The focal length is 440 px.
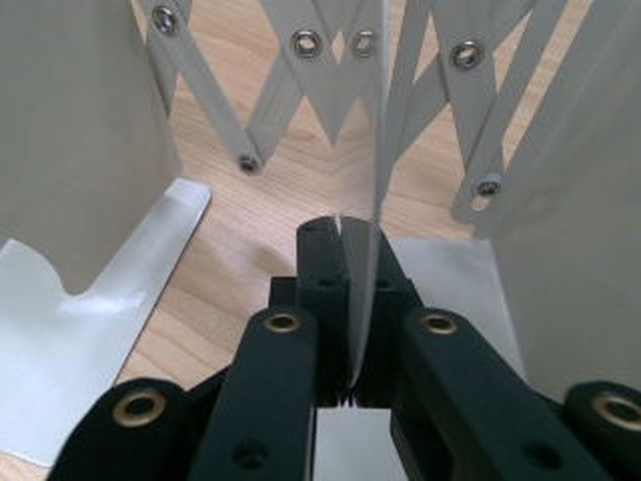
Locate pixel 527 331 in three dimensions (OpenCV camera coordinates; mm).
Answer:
(80, 35, 173)

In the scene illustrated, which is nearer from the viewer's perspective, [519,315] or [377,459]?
[377,459]

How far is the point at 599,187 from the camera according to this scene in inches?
5.02

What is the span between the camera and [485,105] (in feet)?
0.373

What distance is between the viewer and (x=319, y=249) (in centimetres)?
9.8

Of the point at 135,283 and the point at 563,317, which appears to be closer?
the point at 563,317

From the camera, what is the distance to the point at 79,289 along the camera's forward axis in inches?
7.26

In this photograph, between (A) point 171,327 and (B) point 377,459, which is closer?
(B) point 377,459

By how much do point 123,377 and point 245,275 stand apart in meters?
0.064

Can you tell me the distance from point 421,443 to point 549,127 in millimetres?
126

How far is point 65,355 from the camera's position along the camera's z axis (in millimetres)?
171

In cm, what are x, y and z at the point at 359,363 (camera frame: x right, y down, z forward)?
(0.7, 2.2, 7.9)

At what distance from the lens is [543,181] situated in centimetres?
16.7

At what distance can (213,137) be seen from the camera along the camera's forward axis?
0.798 feet

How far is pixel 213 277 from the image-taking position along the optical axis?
193 millimetres

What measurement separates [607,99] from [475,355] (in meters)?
0.099

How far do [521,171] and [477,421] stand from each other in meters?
0.140
